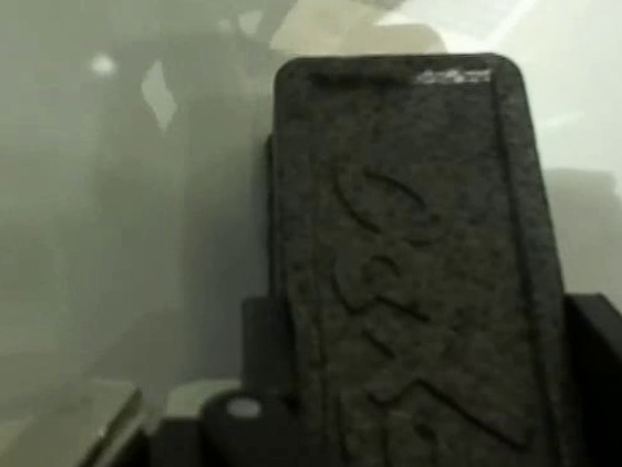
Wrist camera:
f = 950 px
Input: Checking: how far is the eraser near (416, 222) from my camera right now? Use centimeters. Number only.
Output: 16.8
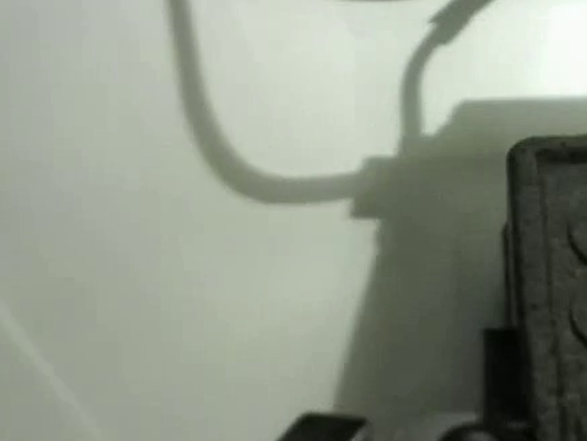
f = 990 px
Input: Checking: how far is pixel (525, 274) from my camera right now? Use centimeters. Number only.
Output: 16.0
